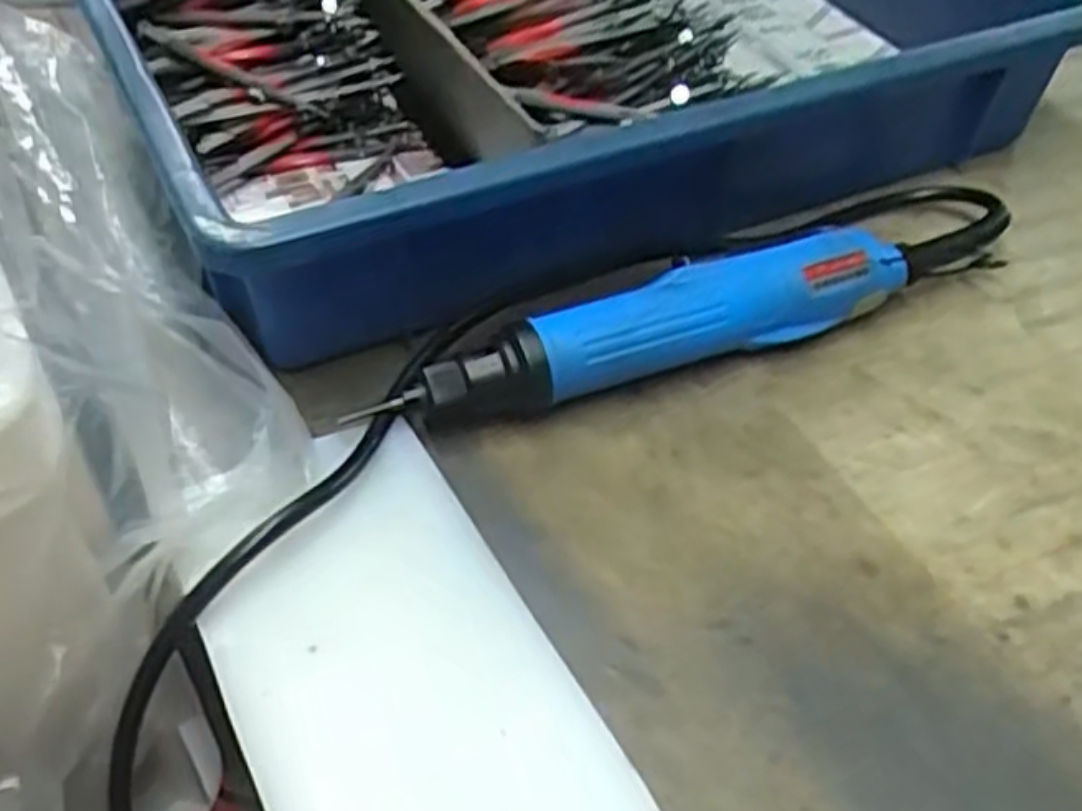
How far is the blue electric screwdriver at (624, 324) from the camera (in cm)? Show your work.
Edge pixels: (337, 419), (906, 264)
Real size across the line of sight ≈ 22.7 cm
Apparent size = √((906 − 337)² + (419 − 264)²) = 590 px
Focal length ≈ 1040 px
Distance from the camera = focal length × real size / apparent size = 1040 × 22.7 / 590 = 40.0 cm
